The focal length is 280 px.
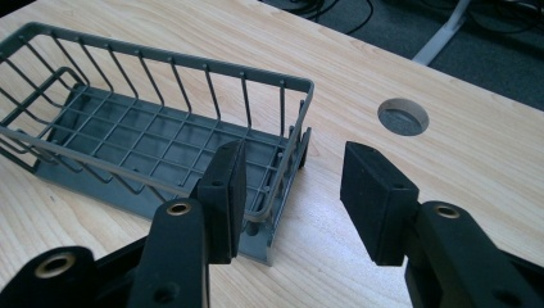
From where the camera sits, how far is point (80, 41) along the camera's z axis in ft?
0.689

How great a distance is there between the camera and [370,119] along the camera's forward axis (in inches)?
11.06

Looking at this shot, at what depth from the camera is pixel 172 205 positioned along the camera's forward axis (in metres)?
0.070

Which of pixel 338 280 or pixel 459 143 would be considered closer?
pixel 338 280

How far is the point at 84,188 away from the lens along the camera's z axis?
0.235 meters

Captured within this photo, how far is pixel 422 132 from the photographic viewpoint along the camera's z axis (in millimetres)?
271

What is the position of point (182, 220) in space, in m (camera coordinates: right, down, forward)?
(-0.021, 0.015, 0.065)

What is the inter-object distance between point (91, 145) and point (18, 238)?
96mm

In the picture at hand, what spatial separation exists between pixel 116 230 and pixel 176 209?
0.649 ft

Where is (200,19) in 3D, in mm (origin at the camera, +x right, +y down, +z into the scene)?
(-98, -186, 387)

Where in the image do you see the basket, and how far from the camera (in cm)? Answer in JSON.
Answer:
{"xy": [128, 128], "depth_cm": 24.3}

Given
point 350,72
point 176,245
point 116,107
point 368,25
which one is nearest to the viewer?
point 176,245

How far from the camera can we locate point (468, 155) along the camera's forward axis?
0.255m

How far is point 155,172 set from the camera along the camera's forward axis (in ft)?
0.708

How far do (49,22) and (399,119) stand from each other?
1.624ft

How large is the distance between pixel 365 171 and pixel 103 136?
0.235 m

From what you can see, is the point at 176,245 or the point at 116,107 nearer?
the point at 176,245

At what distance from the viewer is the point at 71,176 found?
23.9 centimetres
